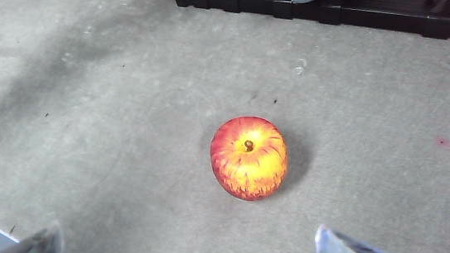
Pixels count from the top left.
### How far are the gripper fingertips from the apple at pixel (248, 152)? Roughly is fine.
Approximately 20 cm.

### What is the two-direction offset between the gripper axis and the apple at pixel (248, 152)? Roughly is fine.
Right: 5 cm, down: 3 cm.

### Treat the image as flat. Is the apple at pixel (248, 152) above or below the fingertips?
Above.

